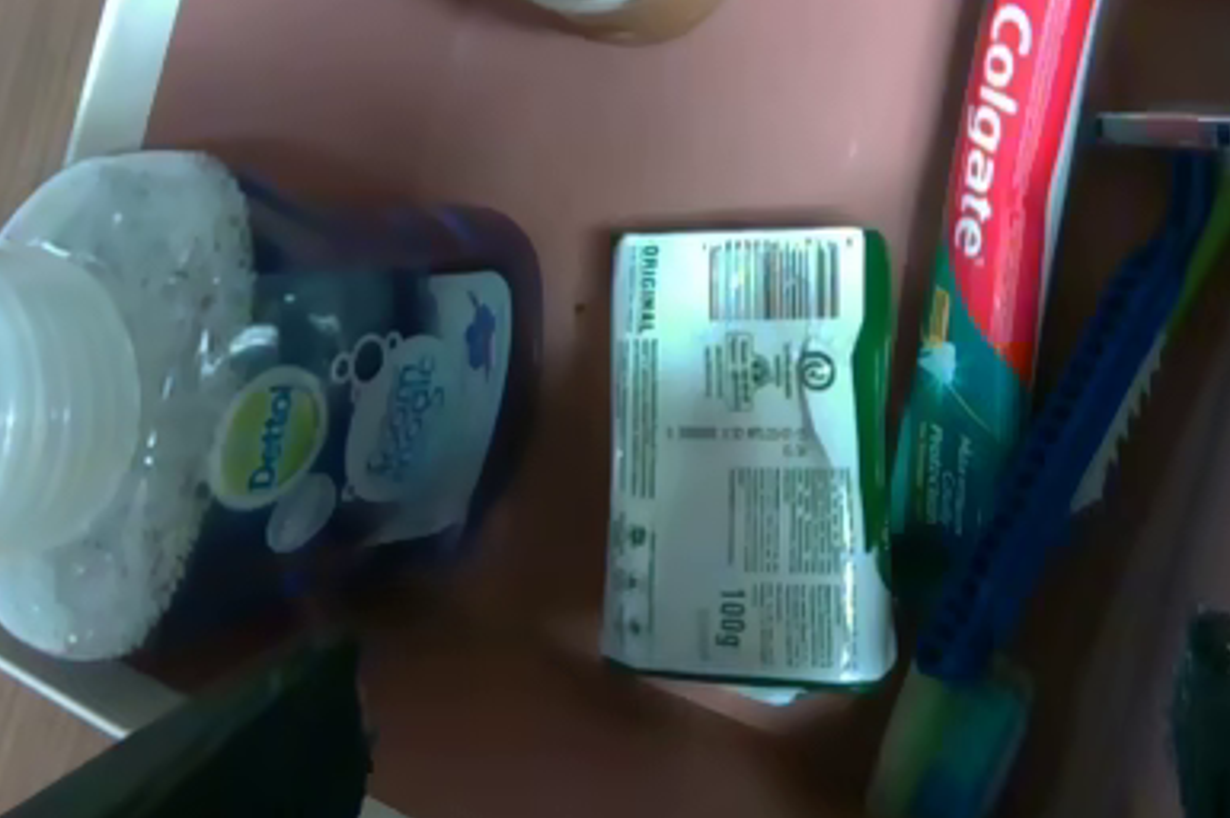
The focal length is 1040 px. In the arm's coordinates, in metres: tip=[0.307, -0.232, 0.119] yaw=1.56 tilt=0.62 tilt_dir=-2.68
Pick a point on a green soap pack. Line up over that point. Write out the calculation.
Green soap pack: pixel (745, 448)
Going straight down, the gripper lands at: (916, 529)
Gap right in the image ≈ -0.030 m
Gap up in the image ≈ 0.015 m
Image right, in the arm's axes = (cos(yaw), sin(yaw)) = (cos(1.56), sin(1.56)) = (0.011, 1.000)
Image up, in the arm's axes = (-sin(yaw), cos(yaw)) = (-1.000, 0.011)
Move = gap right · image right + gap up · image up = -0.030 · (0.011, 1.000) + 0.015 · (-1.000, 0.011) = (-0.015, -0.030) m
New position = tip + move = (0.307, -0.232) + (-0.015, -0.030) = (0.292, -0.262) m
Length of the move = √((-0.015)² + (-0.030)²) = 0.034 m
Lined up to begin with (within 0.02 m)? 0.034 ≥ 0.02, so no
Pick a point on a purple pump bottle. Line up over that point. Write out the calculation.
Purple pump bottle: pixel (308, 420)
Going straight down, the gripper lands at: (916, 529)
Gap right in the image ≈ -0.090 m
Gap up in the image ≈ 0.020 m
Image right, in the arm's axes = (cos(yaw), sin(yaw)) = (cos(1.56), sin(1.56)) = (0.011, 1.000)
Image up, in the arm's axes = (-sin(yaw), cos(yaw)) = (-1.000, 0.011)
Move = gap right · image right + gap up · image up = -0.090 · (0.011, 1.000) + 0.020 · (-1.000, 0.011) = (-0.021, -0.090) m
New position = tip + move = (0.307, -0.232) + (-0.021, -0.090) = (0.286, -0.322) m
Length of the move = √((-0.021)² + (-0.090)²) = 0.092 m
Lined up to begin with (within 0.02 m)? 0.092 ≥ 0.02, so no
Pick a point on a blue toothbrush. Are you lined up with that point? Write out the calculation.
Blue toothbrush: pixel (1059, 448)
Going straight down, the gripper lands at: (916, 529)
Gap right in the image ≈ 0.027 m
Gap up in the image ≈ 0.015 m
Image right, in the arm's axes = (cos(yaw), sin(yaw)) = (cos(1.56), sin(1.56)) = (0.011, 1.000)
Image up, in the arm's axes = (-sin(yaw), cos(yaw)) = (-1.000, 0.011)
Move = gap right · image right + gap up · image up = 0.027 · (0.011, 1.000) + 0.015 · (-1.000, 0.011) = (-0.015, 0.027) m
New position = tip + move = (0.307, -0.232) + (-0.015, 0.027) = (0.292, -0.205) m
Length of the move = √((-0.015)² + 0.027²) = 0.031 m
Lined up (within 0.02 m)? 0.031 ≥ 0.02, so no
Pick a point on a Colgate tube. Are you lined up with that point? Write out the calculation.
Colgate tube: pixel (1001, 177)
Going straight down, the gripper lands at: (916, 529)
Gap right in the image ≈ 0.017 m
Gap up in the image ≈ 0.066 m
Image right, in the arm's axes = (cos(yaw), sin(yaw)) = (cos(1.56), sin(1.56)) = (0.011, 1.000)
Image up, in the arm's axes = (-sin(yaw), cos(yaw)) = (-1.000, 0.011)
Move = gap right · image right + gap up · image up = 0.017 · (0.011, 1.000) + 0.066 · (-1.000, 0.011) = (-0.066, 0.018) m
New position = tip + move = (0.307, -0.232) + (-0.066, 0.018) = (0.241, -0.214) m
Length of the move = √((-0.066)² + 0.018²) = 0.068 m
Lined up (within 0.02 m)? 0.068 ≥ 0.02, so no
